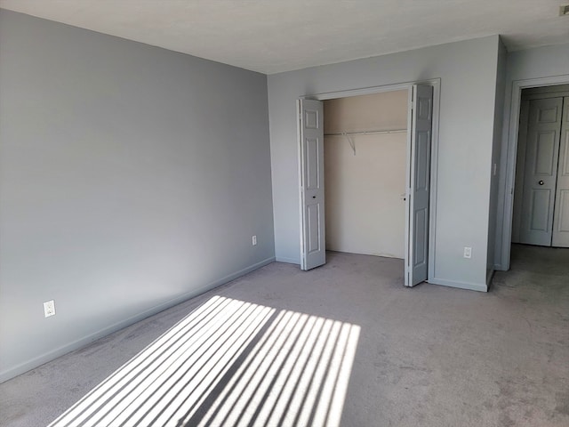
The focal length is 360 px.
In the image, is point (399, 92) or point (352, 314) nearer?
point (352, 314)

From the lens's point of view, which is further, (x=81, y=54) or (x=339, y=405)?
(x=81, y=54)

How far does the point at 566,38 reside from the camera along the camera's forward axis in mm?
3562

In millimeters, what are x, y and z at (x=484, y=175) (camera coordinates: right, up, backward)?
(2001, 377, -3609)

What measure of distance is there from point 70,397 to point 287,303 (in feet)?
6.39

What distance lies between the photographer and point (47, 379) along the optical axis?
2.48 m

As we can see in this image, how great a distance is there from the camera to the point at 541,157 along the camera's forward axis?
517cm

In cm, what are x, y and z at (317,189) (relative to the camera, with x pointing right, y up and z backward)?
(42, 30, -461)

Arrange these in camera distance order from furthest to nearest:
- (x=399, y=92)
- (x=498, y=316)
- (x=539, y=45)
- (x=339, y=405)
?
(x=399, y=92) > (x=539, y=45) > (x=498, y=316) > (x=339, y=405)

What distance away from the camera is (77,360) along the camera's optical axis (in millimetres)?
2699

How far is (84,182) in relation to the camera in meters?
2.85

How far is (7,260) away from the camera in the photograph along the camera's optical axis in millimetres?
2441

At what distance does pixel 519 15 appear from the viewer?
9.38 ft

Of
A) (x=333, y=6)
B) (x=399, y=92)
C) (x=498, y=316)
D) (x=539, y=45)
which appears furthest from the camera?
(x=399, y=92)

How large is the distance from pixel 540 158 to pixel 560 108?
0.69 m

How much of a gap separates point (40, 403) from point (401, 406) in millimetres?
2199

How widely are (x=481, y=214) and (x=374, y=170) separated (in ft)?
5.43

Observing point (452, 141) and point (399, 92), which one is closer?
point (452, 141)

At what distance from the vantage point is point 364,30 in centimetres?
309

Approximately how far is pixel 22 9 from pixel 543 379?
13.5ft

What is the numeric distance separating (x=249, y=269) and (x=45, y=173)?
2.58 meters

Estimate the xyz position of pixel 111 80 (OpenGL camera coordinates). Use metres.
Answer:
(-1.42, 1.09, -2.97)

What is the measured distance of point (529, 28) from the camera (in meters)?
3.18
